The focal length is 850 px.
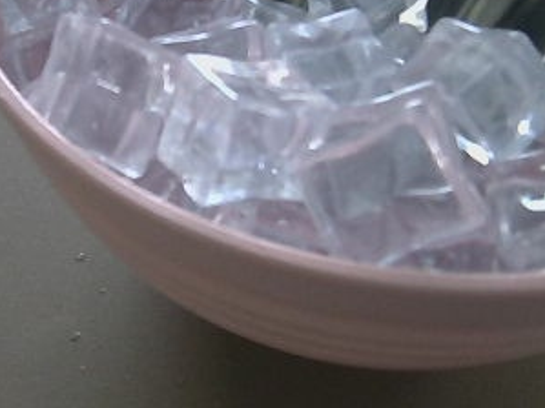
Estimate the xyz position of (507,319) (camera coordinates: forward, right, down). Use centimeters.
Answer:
(13.8, 3.6, 1.8)

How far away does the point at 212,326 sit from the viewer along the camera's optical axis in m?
0.247

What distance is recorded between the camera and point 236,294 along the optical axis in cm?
14.4

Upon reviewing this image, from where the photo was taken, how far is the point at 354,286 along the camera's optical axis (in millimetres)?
127

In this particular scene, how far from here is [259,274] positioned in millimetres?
131

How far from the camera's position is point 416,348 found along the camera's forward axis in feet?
0.493

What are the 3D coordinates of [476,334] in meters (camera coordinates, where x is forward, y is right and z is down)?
(0.143, 0.033, 0.021)

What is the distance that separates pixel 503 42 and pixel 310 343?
0.070 m

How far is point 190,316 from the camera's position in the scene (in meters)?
0.249

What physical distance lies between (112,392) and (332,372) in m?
0.062

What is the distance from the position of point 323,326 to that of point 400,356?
0.020 metres

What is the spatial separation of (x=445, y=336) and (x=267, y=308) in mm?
29

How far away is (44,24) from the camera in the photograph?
0.659 ft

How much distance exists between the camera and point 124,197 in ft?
0.426

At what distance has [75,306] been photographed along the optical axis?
25.1 centimetres

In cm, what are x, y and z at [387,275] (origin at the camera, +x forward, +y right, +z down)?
(12.5, 1.6, 1.0)
